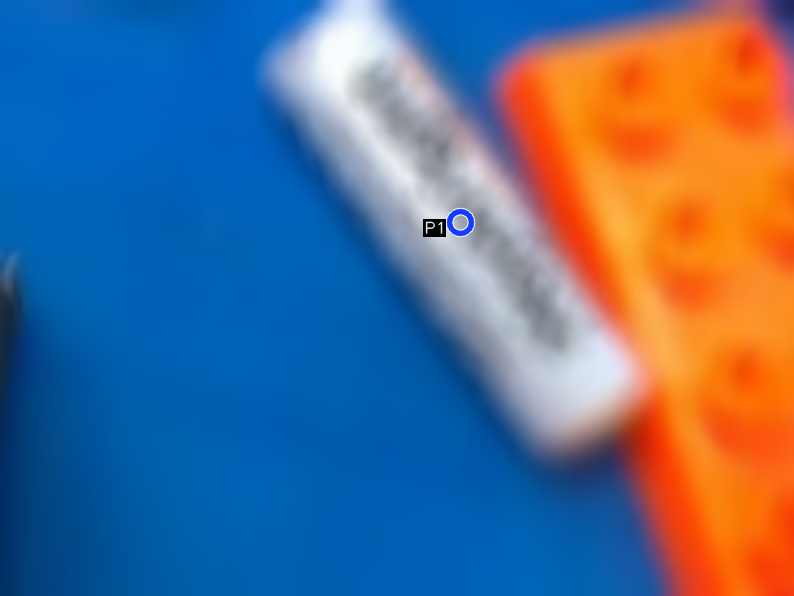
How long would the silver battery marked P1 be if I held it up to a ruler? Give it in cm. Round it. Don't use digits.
five centimetres
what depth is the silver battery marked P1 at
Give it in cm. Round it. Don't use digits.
eleven centimetres
